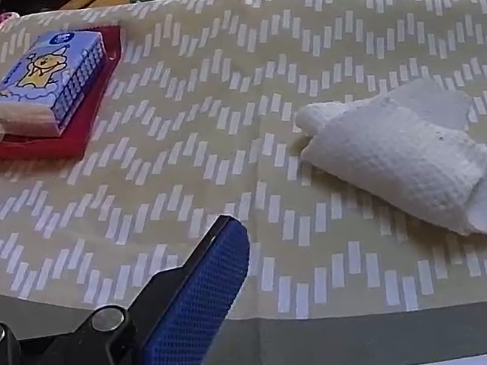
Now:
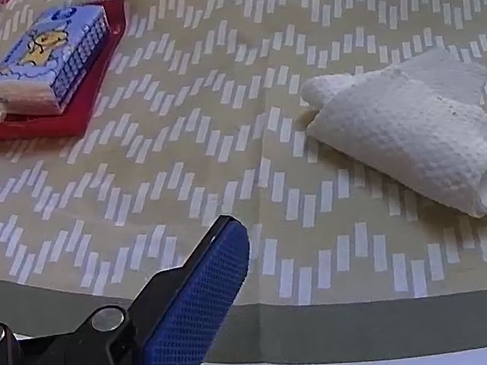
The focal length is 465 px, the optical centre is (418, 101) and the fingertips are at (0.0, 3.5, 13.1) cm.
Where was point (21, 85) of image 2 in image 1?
[21, 107]
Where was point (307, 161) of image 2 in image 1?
[301, 184]
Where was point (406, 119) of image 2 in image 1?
[396, 144]
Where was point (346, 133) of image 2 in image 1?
[339, 158]
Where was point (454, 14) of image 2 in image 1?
[439, 45]
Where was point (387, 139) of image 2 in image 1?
[378, 163]
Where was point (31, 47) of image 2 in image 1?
[30, 70]
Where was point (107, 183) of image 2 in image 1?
[107, 204]
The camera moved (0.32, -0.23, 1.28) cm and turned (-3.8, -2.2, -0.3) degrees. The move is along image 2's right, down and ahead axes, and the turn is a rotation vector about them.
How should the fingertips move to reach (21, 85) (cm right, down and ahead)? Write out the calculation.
Same point in image 1: (21, 107)
Lens distortion: too large to triangulate
Depth ≈ 18.7 cm
Right of the camera ≈ -22.0 cm
Down from the camera ≈ -0.9 cm
From the fingertips = (right, down, depth) - fingertips = (-22.0, -0.9, 18.7) - (0.0, 3.5, 13.1) = (-22.0, -4.4, 5.6) cm
Between the fingers? no
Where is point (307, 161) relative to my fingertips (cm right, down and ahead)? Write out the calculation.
Same point in image 1: (301, 184)
Lens distortion: small
Without the rotation = (301, 184) rotated by (3.8, 2.2, 0.3) degrees = (320, 151)
Disparity in x = 320 - 307 = 13 px
Pixels from centre = 320 - 418 = -98 px
Depth = (focal length · move right - pixels from centre · move ahead) / disparity = (465 · 0.32 - (-98) · 1.28) / 13 = (148.8 - (-125.44)) / 13 = 274.24 / 13 = 21.1 cm
Right of the camera ≈ -5.2 cm
Down from the camera ≈ 2.8 cm
From the fingertips = (right, down, depth) - fingertips = (-5.2, 2.8, 21.1) - (0.0, 3.5, 13.1) = (-5.2, -0.7, 8.0) cm
Between the fingers? no
